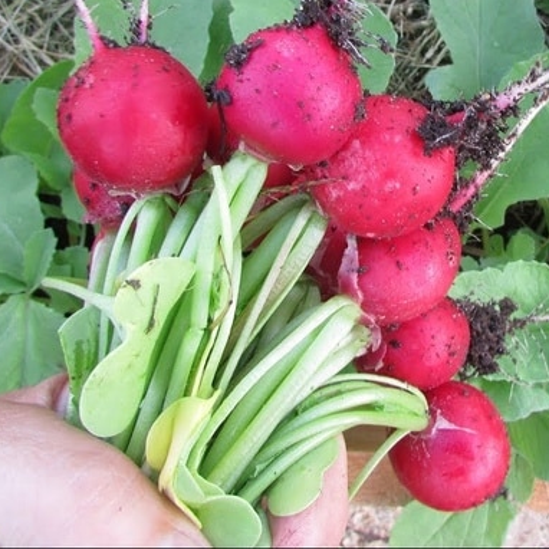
Quick check: width of the red radish at (134, 118)? Answer in cm. Return JSON.
Answer:
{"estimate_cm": 3.5}
